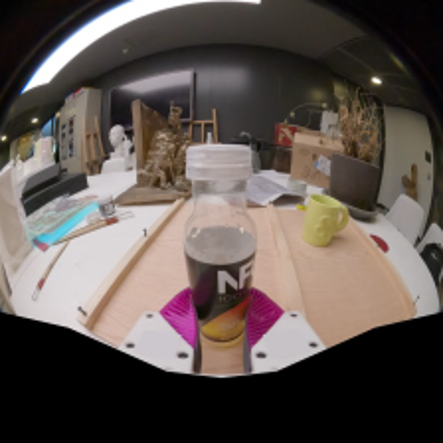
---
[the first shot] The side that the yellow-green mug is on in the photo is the right.
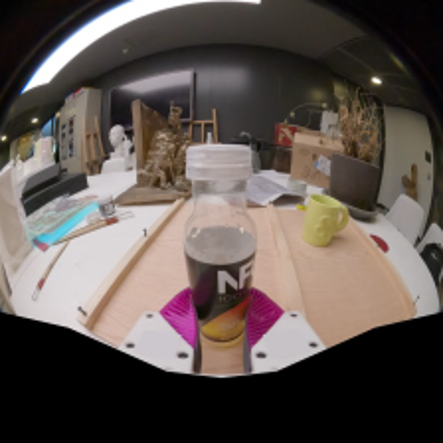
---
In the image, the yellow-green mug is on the right.
